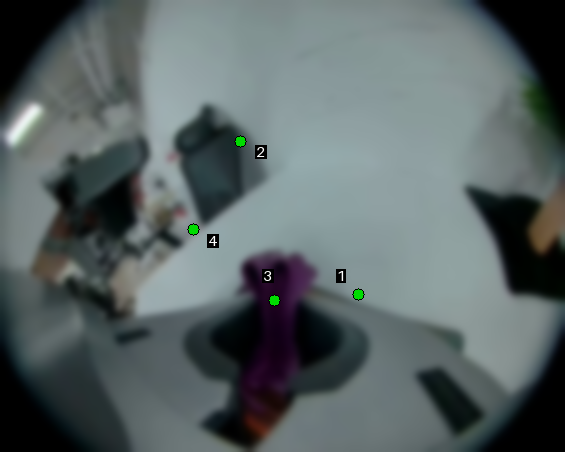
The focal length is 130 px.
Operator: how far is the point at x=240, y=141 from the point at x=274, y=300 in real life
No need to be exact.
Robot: 64 centimetres
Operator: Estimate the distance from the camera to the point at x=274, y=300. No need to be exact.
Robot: 9 centimetres
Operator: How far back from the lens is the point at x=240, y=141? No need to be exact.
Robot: 53 centimetres
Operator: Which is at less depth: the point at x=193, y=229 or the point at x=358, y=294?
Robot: The point at x=358, y=294
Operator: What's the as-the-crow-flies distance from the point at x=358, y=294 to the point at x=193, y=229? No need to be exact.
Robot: 187 centimetres
